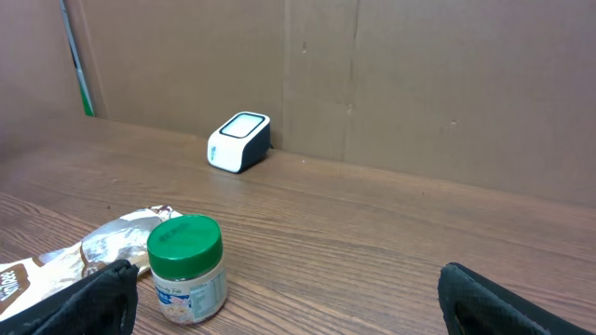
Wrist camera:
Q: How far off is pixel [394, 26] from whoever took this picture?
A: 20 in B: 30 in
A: A: 20 in
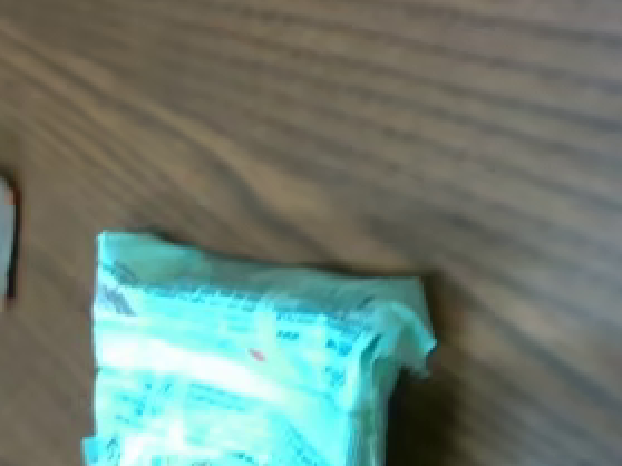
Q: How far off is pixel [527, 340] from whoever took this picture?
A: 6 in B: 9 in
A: A: 6 in
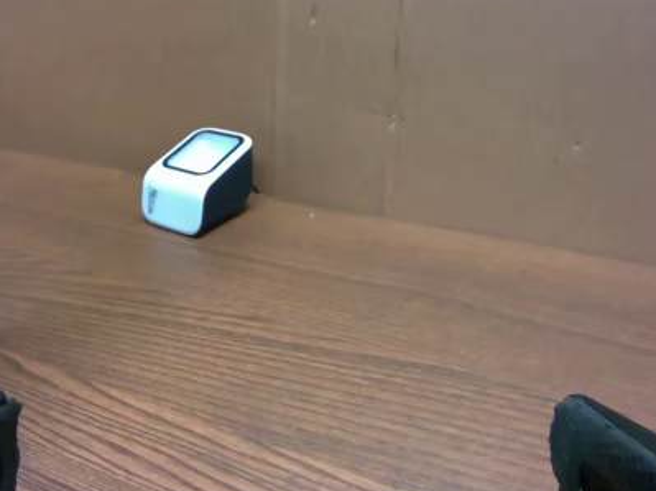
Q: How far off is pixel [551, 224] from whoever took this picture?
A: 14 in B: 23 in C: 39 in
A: B: 23 in
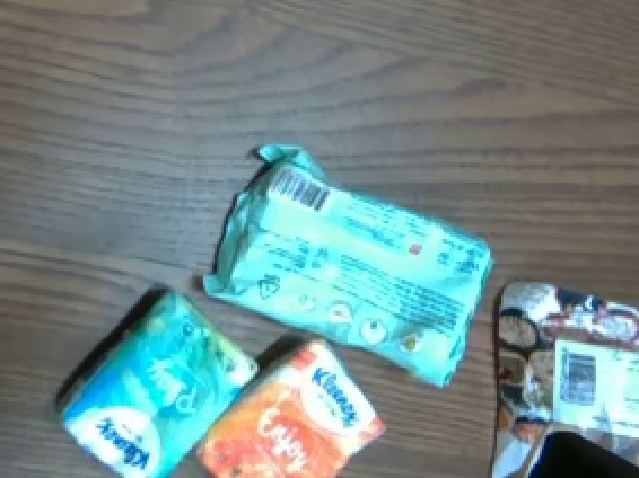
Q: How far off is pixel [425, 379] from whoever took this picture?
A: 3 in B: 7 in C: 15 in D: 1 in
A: C: 15 in
